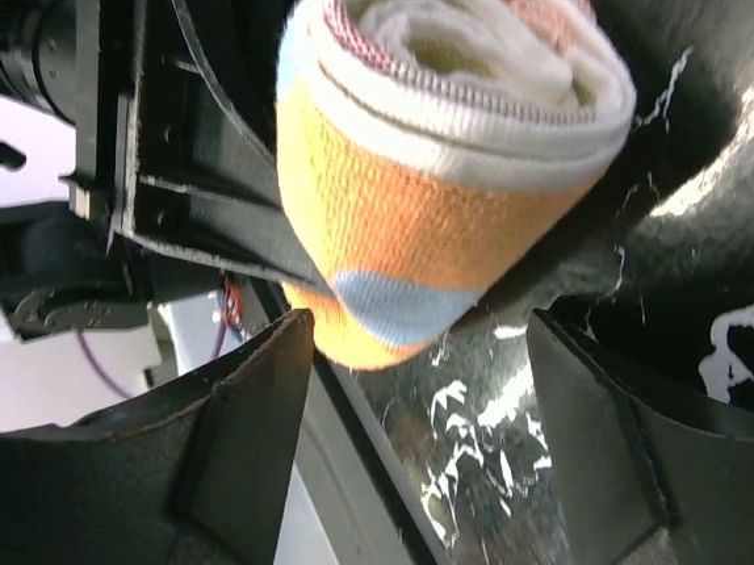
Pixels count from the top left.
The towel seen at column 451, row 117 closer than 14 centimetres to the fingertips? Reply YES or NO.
YES

